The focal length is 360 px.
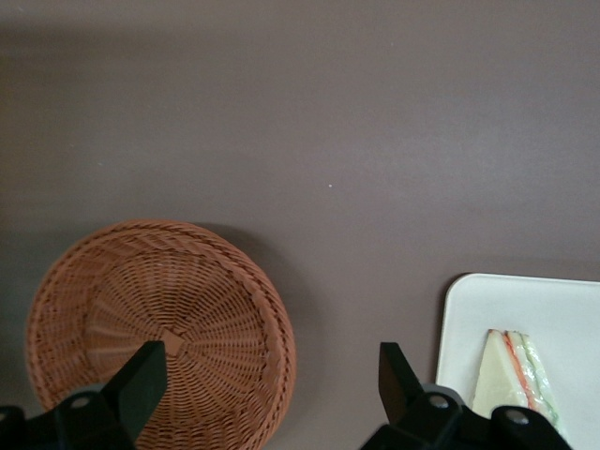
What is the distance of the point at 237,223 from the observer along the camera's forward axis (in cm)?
41.6

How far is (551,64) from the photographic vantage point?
0.38m

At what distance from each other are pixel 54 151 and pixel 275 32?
0.940ft

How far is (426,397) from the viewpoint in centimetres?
10.6

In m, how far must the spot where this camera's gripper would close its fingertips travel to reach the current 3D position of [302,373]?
0.29

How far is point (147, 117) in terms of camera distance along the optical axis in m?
0.41

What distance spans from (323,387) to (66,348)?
302 mm

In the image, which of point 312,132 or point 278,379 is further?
point 312,132

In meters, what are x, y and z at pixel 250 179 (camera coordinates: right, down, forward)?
(-0.058, -0.057, 0.410)

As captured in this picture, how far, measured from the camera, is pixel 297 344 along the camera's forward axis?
1.407 ft

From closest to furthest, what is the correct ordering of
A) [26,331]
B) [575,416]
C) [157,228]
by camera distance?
[157,228]
[26,331]
[575,416]

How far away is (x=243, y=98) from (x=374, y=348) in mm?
322

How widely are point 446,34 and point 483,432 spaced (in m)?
0.40

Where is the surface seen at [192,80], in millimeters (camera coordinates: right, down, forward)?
(-122, -166, 402)

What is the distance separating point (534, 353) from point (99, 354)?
0.51 metres

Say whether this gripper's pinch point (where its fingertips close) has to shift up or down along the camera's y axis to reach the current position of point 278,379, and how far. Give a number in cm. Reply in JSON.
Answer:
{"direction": "down", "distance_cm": 10.2}

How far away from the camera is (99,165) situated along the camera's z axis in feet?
1.37

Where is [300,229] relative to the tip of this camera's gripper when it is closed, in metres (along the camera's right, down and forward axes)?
(0.010, -0.053, 0.250)

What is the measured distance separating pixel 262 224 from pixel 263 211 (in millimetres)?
15

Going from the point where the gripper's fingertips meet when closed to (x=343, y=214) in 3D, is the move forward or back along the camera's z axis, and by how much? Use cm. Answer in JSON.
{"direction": "forward", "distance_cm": 24.6}

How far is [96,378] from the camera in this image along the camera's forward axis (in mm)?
432

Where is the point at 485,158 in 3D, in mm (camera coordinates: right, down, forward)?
(199, -78, 395)

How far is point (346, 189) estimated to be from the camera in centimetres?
40.6

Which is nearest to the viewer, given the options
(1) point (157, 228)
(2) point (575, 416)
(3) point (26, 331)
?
(1) point (157, 228)

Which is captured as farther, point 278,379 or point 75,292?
point 75,292

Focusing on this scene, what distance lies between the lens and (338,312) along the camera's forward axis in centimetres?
42.3
